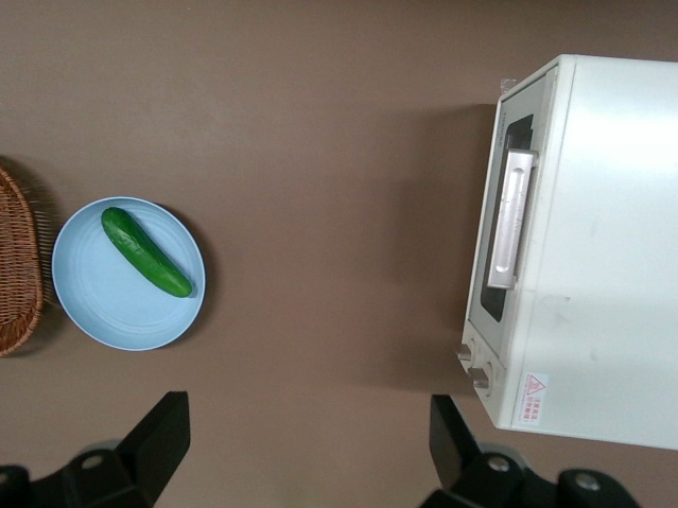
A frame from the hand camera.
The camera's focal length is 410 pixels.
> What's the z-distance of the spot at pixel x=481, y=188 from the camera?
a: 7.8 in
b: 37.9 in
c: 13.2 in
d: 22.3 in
d
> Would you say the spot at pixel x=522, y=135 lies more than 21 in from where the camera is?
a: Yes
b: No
b
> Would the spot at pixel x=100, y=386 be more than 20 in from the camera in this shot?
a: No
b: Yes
b
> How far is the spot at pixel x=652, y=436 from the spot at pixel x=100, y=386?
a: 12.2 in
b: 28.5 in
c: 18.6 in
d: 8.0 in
b
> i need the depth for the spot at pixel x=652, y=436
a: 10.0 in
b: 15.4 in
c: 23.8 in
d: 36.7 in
b
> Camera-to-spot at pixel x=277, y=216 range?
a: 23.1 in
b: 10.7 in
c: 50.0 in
a
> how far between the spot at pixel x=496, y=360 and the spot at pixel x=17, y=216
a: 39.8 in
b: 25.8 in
b
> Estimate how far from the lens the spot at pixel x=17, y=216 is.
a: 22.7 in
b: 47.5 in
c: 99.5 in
a
